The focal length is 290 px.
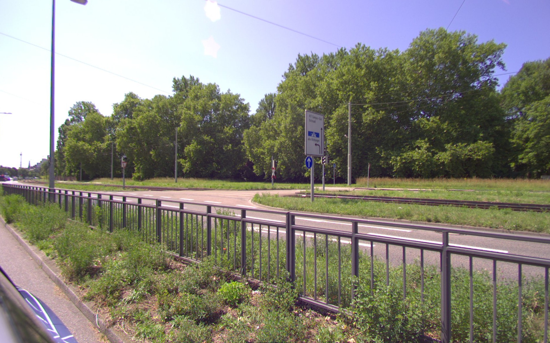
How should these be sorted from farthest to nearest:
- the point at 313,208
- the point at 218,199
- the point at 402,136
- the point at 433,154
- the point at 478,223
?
the point at 402,136 → the point at 433,154 → the point at 218,199 → the point at 313,208 → the point at 478,223

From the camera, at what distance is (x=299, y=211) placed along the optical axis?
13.0 metres

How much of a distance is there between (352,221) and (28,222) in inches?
375

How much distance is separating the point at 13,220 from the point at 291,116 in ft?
141

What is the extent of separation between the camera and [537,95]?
50.9 metres

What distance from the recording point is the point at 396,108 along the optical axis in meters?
43.3

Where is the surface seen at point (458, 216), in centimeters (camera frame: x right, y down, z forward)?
(616, 148, 938)

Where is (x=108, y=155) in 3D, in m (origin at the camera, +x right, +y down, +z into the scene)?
(-45.01, -4.02, 79.43)

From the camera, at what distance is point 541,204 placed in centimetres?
1428

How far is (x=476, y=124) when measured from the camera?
128 ft

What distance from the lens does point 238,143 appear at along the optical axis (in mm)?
65885

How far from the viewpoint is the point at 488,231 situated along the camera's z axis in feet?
27.3

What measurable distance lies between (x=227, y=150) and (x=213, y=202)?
45236 mm

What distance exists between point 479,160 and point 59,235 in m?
50.7

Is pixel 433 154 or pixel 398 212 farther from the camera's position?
pixel 433 154

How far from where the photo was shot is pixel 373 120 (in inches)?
1565

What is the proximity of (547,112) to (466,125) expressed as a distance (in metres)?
17.5

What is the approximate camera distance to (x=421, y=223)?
9566mm

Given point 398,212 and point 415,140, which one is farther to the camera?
point 415,140

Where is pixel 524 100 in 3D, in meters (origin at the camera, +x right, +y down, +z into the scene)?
(47.35, -12.72, 53.22)

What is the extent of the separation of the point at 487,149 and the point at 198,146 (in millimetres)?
50584

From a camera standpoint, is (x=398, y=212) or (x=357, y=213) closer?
(x=398, y=212)

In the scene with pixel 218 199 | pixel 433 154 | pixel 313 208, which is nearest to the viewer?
pixel 313 208
